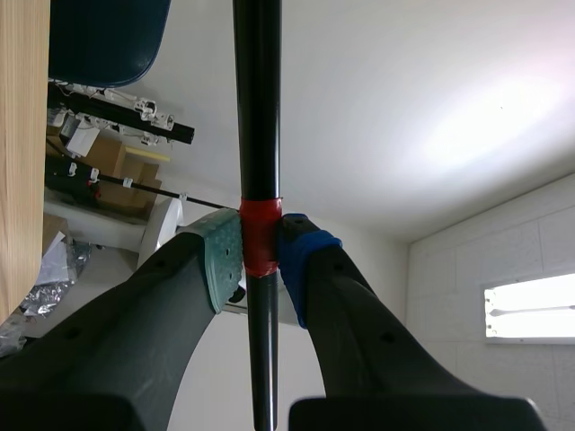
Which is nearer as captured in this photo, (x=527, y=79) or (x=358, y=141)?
(x=527, y=79)

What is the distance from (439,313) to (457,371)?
0.394m

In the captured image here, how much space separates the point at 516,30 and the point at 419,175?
0.946 meters

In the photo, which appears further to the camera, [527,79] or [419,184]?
[419,184]

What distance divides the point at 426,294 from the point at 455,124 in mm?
1450

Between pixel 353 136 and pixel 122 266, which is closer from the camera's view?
pixel 353 136

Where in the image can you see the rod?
(257, 117)

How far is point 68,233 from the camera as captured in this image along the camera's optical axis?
6.290 ft

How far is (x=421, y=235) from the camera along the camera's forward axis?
9.004ft

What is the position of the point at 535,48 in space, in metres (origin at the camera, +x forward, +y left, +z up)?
(1.160, -0.810, 0.552)

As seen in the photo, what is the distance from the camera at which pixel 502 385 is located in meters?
1.772

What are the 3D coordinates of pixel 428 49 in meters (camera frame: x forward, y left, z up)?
(1.229, -0.477, 0.579)

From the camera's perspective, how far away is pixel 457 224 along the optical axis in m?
2.440

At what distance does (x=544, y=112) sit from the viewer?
55.13 inches

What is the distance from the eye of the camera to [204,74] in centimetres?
150.7

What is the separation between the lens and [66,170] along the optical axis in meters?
1.603

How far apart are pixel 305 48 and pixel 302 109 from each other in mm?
348

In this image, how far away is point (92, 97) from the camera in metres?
1.637
